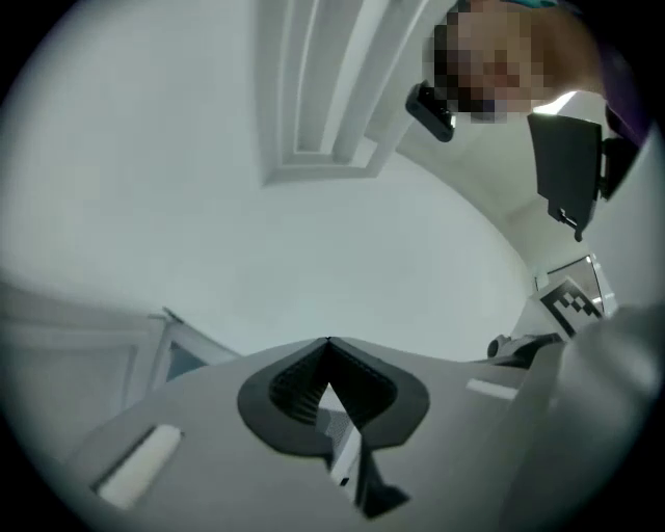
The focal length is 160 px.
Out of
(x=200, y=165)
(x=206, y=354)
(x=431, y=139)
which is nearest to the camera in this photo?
(x=206, y=354)

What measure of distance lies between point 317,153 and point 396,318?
1021mm

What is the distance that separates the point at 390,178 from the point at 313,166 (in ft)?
1.664

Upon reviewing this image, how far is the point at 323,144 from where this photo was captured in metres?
0.829

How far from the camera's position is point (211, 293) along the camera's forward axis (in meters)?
0.462

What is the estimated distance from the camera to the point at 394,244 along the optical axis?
0.728m

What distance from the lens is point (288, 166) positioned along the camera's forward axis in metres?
0.776

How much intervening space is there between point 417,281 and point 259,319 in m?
0.687

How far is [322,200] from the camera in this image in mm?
728

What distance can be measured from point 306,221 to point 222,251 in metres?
0.355

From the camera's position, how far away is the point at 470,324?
0.676 m

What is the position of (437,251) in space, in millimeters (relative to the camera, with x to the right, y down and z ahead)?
(611, -67, 789)

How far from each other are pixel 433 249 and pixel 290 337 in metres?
0.839

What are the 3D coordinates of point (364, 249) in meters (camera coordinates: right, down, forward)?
(0.148, -0.061, 0.678)

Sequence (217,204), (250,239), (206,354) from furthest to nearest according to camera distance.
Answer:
(250,239) > (217,204) > (206,354)

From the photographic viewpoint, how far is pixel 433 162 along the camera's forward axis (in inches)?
44.60

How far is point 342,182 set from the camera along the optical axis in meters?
0.806

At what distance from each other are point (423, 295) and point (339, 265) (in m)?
0.426

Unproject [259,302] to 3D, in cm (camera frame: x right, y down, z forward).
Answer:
(-24.5, 13.5, 50.5)

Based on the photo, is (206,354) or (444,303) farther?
(444,303)

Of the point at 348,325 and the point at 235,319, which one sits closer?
the point at 235,319

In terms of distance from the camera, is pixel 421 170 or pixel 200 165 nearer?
pixel 200 165

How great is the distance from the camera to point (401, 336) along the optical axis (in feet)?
1.881
